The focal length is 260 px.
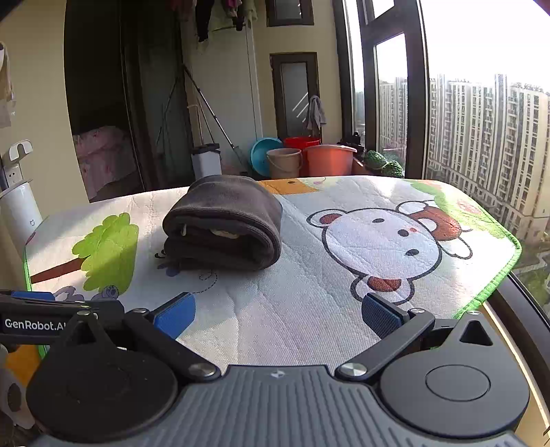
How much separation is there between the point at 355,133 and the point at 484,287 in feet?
6.90

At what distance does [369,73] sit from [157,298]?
6.051 ft

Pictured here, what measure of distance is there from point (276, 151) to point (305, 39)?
1.18m

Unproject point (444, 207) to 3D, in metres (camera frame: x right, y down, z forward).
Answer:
(0.296, -0.048, 0.384)

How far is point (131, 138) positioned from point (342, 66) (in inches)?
75.52

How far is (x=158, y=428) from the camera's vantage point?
3.5 centimetres

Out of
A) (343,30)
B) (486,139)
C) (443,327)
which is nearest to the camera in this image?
(443,327)

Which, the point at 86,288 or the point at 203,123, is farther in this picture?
the point at 203,123

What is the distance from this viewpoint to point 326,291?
0.25 metres

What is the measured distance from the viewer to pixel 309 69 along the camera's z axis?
2045mm

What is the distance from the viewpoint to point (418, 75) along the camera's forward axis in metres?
0.86

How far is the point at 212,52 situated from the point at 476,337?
2607 mm

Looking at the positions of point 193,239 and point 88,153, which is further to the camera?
point 88,153

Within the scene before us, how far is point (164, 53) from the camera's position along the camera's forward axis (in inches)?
67.32

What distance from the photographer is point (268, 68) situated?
6.705 feet

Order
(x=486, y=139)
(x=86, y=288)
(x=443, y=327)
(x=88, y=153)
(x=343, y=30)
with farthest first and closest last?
(x=343, y=30) > (x=88, y=153) > (x=486, y=139) > (x=86, y=288) > (x=443, y=327)

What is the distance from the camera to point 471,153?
0.74 metres

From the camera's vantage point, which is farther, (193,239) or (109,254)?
(109,254)

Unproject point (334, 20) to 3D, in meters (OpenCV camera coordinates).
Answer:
(0.539, -2.038, 1.761)

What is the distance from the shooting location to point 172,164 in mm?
2285

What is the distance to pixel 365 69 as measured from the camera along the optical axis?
4.758ft

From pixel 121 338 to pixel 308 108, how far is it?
250.0 centimetres

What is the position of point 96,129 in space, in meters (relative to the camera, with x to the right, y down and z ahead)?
(-1.396, -0.813, 1.496)
